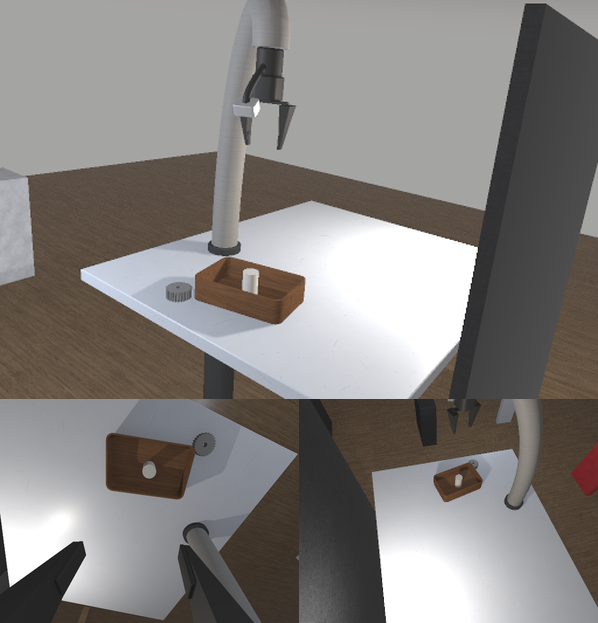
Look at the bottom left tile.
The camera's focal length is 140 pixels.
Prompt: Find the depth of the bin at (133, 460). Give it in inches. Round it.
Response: 15in

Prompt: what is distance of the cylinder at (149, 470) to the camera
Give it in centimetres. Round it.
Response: 34cm

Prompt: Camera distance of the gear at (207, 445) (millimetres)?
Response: 357mm

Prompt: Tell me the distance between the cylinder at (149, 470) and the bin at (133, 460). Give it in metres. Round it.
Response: 0.08m

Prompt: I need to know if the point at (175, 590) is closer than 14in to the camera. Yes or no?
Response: no

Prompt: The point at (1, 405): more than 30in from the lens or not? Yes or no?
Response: no

